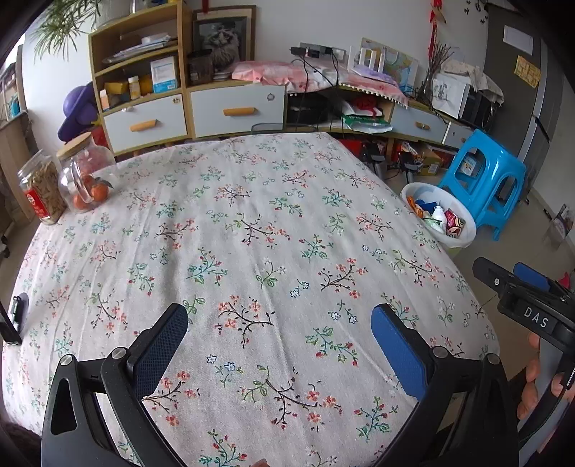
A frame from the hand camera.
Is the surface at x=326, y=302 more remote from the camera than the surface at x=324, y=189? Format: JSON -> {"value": false}
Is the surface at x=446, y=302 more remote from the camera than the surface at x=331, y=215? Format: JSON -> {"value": false}
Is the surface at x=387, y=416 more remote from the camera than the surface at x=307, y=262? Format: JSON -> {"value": false}
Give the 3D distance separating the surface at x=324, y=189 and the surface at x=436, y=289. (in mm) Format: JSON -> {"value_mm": 234}
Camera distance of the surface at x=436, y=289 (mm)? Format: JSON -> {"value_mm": 229}
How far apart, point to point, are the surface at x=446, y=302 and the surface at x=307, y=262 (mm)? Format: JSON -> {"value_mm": 192}
